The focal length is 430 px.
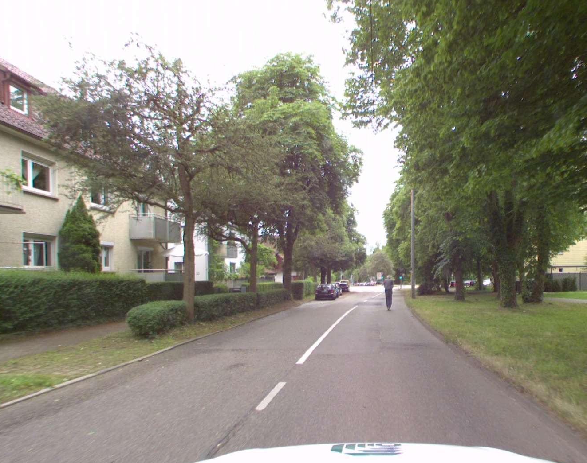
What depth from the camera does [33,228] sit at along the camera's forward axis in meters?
17.8

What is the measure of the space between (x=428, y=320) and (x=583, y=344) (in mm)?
6877

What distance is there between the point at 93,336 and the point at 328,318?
29.1 ft

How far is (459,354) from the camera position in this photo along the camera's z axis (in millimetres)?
8232

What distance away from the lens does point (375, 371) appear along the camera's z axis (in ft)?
23.0

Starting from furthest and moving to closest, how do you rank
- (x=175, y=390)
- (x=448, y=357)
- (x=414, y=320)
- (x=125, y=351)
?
(x=414, y=320) → (x=125, y=351) → (x=448, y=357) → (x=175, y=390)

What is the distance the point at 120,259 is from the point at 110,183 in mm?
11713

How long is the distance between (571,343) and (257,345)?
7332 millimetres

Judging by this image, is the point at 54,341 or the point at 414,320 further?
the point at 414,320

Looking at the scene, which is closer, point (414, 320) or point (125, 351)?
point (125, 351)

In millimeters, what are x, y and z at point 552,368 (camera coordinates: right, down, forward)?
(3906, 2013, 5771)

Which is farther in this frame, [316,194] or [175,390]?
[316,194]

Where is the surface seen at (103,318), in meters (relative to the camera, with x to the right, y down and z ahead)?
(-6.58, 3.13, 16.33)

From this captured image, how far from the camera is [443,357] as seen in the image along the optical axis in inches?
322

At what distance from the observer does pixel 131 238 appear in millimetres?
24336

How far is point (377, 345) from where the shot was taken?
9.96 m

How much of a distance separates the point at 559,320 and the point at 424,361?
9158 millimetres

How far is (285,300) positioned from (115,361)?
2127cm

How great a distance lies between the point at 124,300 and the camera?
692 inches

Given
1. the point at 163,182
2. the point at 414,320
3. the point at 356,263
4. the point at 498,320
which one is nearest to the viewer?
the point at 163,182

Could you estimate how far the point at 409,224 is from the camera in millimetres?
40037

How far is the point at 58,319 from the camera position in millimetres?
14187

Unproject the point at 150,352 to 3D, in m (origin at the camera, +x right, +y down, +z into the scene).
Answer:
(-3.11, 2.71, 10.00)
